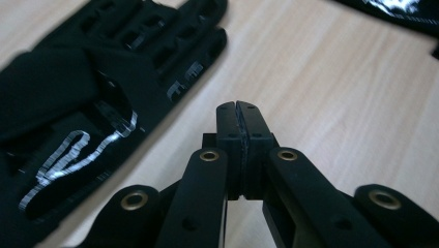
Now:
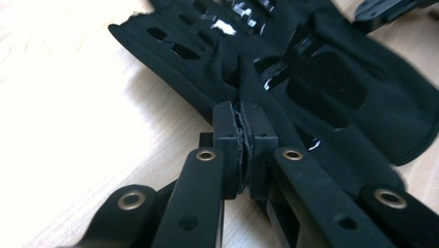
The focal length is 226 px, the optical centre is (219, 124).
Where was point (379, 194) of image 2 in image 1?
on the gripper
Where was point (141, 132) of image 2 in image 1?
hidden
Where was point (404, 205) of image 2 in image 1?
on the gripper
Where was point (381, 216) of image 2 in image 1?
on the gripper
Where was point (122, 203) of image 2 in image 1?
on the gripper
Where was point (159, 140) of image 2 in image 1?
hidden
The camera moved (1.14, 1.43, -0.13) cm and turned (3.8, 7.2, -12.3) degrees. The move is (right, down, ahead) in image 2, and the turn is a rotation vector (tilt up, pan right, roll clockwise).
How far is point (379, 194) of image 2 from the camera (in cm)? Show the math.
In image 1: it moves with the camera, so can't triangulate
Estimated depth ≈ 5.9 cm
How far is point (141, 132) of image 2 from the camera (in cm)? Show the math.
In image 1: hidden, so can't triangulate
Estimated depth ≈ 12.9 cm
